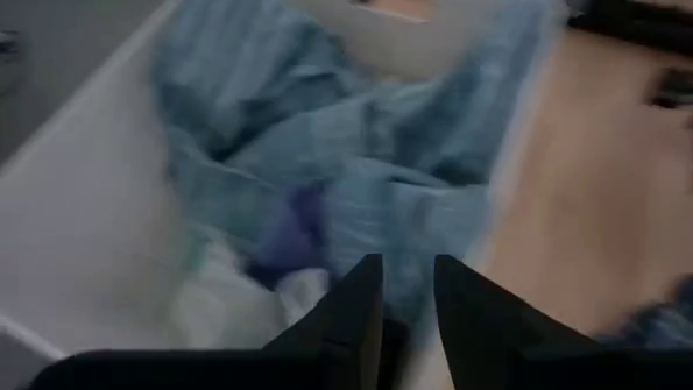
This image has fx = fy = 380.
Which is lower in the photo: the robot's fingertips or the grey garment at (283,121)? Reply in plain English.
In the photo, the robot's fingertips appear lower than the grey garment at (283,121).
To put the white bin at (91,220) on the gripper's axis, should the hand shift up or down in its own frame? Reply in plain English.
Shift down.
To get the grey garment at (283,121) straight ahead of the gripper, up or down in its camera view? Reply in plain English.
The answer is up.
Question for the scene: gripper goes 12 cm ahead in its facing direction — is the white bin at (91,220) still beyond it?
Yes.
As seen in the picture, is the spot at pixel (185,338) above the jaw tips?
No.
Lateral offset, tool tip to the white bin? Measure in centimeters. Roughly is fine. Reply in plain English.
Should be 22 cm to the left.
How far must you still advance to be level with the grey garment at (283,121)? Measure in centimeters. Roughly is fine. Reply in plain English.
About 23 cm.
